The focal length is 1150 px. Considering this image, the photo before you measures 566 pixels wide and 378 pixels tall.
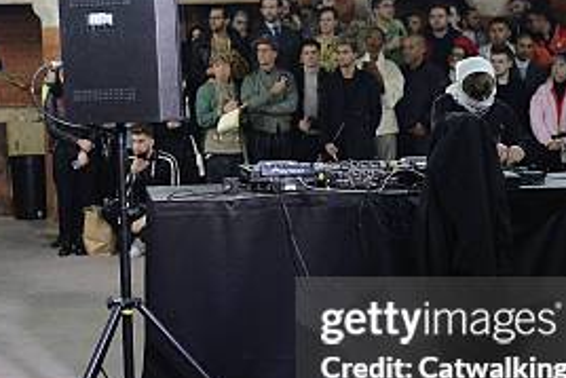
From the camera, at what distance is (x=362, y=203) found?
486cm

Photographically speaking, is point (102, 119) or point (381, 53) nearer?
point (102, 119)

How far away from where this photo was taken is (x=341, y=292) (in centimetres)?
490

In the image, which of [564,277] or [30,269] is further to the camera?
[30,269]

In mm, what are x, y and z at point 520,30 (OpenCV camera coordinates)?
(2065, -1384, 10316)

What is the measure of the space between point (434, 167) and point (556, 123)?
442cm

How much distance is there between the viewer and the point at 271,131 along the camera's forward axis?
907cm

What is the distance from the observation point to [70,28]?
174 inches

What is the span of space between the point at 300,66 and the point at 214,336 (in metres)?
4.89

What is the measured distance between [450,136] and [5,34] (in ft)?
29.6

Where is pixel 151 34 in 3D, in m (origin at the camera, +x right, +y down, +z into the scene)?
(-0.50, -0.59, 4.38)

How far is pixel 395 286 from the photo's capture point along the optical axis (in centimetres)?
490

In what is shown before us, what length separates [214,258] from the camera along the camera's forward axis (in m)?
4.80

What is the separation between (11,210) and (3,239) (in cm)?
203

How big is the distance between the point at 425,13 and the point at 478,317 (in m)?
8.31

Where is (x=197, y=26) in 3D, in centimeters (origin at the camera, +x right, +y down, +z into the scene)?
(-84, -159, 1122)

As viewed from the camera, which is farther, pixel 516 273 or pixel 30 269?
pixel 30 269

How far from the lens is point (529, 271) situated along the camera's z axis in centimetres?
510

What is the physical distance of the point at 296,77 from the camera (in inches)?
366

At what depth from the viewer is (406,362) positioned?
192 inches

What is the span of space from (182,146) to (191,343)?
16.5 feet
